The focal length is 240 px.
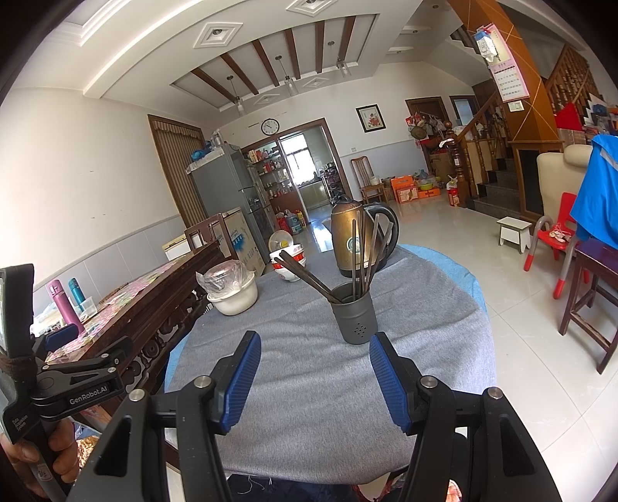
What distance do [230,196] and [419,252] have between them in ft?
9.366

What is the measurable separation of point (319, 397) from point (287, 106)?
5.047 m

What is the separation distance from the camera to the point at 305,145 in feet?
14.765

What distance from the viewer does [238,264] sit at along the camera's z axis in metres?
0.751

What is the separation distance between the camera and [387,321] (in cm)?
47.3

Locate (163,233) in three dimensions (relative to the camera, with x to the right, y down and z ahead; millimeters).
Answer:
(-1553, -407, 2102)

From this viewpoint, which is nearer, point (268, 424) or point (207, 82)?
point (268, 424)

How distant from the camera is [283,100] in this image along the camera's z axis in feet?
12.666

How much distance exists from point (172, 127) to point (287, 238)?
2.428m

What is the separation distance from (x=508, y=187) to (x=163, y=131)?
4.392 m

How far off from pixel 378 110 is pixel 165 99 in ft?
12.756

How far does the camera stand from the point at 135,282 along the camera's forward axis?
1053 mm

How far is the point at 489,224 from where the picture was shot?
1.983 meters

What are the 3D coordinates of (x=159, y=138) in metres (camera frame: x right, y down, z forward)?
(-1.941, -1.698, 2.203)

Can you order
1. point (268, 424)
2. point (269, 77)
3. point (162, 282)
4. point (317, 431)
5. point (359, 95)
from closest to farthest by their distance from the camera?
1. point (317, 431)
2. point (268, 424)
3. point (162, 282)
4. point (269, 77)
5. point (359, 95)

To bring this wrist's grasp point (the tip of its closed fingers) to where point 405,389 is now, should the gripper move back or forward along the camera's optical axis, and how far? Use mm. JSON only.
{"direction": "back", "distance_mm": 52}

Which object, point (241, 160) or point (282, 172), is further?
point (282, 172)

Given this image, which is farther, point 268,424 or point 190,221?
point 190,221

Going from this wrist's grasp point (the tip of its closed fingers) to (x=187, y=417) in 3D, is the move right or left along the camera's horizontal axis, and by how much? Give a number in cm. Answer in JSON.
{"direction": "left", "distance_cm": 4.1}

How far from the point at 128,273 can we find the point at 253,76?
3.242 m

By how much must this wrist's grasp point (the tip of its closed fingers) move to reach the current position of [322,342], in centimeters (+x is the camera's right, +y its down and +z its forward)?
(2.0, 11.0, 35.4)

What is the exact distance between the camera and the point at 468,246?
177.4cm

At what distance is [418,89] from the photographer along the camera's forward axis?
356.2 centimetres

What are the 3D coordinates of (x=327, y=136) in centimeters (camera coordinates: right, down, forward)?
(29.5, -272.6, 419.5)

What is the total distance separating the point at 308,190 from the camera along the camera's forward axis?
4.979 m

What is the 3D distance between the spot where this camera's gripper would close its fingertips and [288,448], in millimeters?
264

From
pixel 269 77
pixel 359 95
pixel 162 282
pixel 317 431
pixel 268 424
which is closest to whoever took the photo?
pixel 317 431
